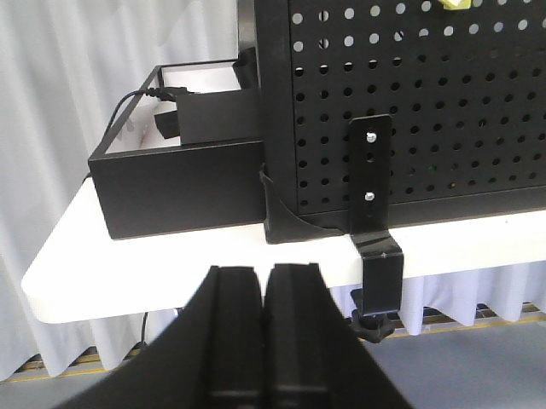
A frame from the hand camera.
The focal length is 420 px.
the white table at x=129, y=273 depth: 310 mm.
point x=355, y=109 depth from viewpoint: 283 mm.
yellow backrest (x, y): Not found.
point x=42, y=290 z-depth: 301 mm.
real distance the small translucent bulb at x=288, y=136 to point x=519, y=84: Not found.
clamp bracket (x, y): x=375, y=214
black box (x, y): x=183, y=175
